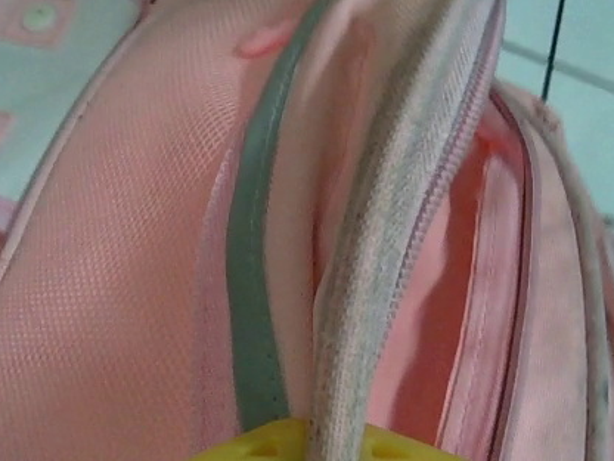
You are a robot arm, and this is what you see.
What depth does the camera see the spot at (5,210) at?
~18.5 cm
What depth does the camera see the spot at (46,34) at?
~22.6 cm
What depth does the camera see the spot at (532,164) at?
~18.2 cm
What depth does the camera see the spot at (84,11) at?
~23.2 cm
What depth does the camera see the spot at (93,380) at?
~15.7 cm
What depth does the camera see the spot at (0,141) at?
~19.7 cm
distance from camera to the spot at (585,0)?
~39.8 cm
